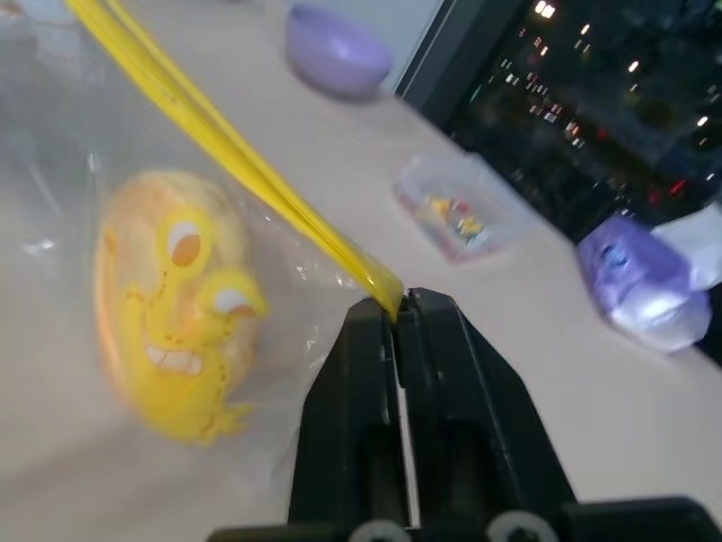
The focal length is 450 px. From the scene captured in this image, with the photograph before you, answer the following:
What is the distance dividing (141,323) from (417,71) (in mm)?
686

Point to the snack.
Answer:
[119,277]

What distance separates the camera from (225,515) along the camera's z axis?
0.576ft

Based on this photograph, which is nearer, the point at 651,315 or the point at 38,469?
the point at 38,469

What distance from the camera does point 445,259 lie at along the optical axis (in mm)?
372

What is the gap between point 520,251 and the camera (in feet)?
1.442

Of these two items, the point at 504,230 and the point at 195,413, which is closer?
the point at 195,413

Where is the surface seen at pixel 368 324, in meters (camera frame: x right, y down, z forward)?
(0.002, 0.010, 0.081)

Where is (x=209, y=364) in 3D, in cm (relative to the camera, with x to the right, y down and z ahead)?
(-5.2, 3.2, 15.5)

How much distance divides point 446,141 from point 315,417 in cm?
53.6

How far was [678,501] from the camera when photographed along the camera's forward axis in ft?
0.168

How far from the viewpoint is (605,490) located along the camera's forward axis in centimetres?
27.2

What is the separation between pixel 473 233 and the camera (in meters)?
0.406

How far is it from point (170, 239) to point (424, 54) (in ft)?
2.209

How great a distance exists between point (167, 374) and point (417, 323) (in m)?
0.106

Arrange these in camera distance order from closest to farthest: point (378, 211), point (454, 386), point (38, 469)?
point (454, 386) < point (38, 469) < point (378, 211)

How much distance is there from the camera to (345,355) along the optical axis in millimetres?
74

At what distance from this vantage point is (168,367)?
15.0 centimetres
